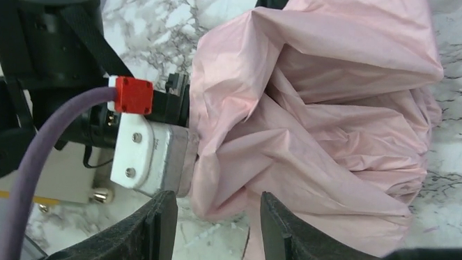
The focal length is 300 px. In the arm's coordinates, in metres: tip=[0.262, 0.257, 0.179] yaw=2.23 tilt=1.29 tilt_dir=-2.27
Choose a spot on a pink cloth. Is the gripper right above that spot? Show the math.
Pink cloth: at (316, 111)
Going straight down, the gripper lands at: (327, 231)
Offset right in the picture ≈ 0.032 m, after correcting for the viewing angle (in raw pixels, the point is left of the landing spot)
Offset up in the picture ≈ 0.069 m
Picture right, in the arm's axes = (cos(yaw), sin(yaw)) = (cos(2.23), sin(2.23)) = (-0.612, 0.790)
Picture up, in the arm's axes = (-sin(yaw), cos(yaw)) = (-0.790, -0.612)
Move = offset right * picture right + offset up * picture up = 0.032 * (-0.612, 0.790) + 0.069 * (-0.790, -0.612) = (-0.074, -0.017) m
New position = tip + move = (0.262, 0.257) + (-0.074, -0.017) = (0.188, 0.240) m
Distance to move = sqrt((-0.074)^2 + (-0.017)^2) = 0.076 m
Lined up (within 0.02 m)? 0.076 >= 0.02, so no
